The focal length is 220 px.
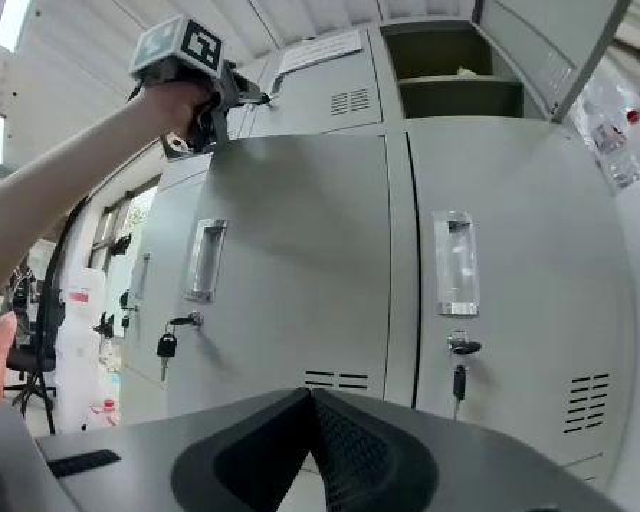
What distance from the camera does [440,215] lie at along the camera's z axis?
0.219 meters

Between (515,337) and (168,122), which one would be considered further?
(168,122)

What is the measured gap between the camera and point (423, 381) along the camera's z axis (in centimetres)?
17.7

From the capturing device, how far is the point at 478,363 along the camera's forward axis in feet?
0.532

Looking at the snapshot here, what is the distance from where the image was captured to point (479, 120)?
0.801 ft

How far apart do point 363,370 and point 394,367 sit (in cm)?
3.3

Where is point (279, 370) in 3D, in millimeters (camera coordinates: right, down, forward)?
(-47, 134, 231)

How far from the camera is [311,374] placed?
219mm

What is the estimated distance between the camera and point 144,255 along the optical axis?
0.430 meters

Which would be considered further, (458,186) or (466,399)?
(458,186)

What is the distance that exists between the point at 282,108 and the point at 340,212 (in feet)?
0.954

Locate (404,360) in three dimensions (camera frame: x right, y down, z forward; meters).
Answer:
(0.086, 0.103, 0.195)

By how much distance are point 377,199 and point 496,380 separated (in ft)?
0.769

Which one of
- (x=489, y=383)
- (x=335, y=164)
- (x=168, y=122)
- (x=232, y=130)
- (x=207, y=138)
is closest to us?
(x=489, y=383)

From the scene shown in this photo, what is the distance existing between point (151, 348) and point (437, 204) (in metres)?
0.527

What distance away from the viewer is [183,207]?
16.28 inches

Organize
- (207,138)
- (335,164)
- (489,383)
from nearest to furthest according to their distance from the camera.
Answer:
(489,383) < (207,138) < (335,164)

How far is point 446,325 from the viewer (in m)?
0.184

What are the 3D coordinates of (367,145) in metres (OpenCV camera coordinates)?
(0.067, -0.157, 0.292)

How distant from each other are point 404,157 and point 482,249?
5.94 inches

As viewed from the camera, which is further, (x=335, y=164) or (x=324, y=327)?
(x=335, y=164)

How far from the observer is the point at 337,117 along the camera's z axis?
334 mm

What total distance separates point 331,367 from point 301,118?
0.401m
